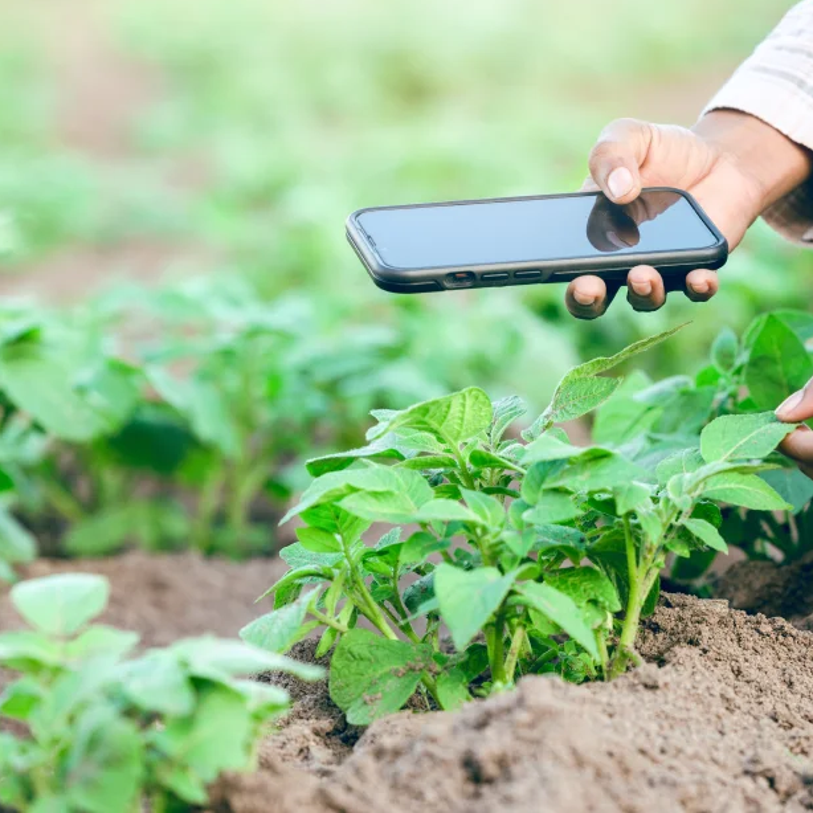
From the image, estimate how long the black phone case really is. I need it in mm. Answer: 146
Give the true size of the smartphone along its longest axis. I need it in mm. Answer: 152
For this image, determine the depth of the smartphone. I need it in mm. Answer: 838
